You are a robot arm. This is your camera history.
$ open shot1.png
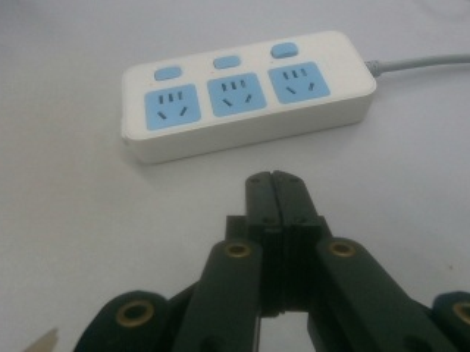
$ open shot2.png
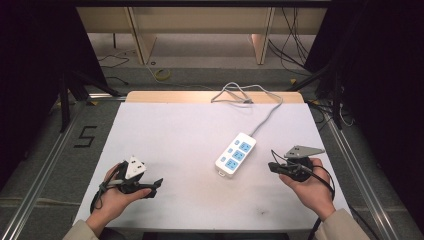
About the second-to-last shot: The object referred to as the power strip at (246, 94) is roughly 165 mm long.
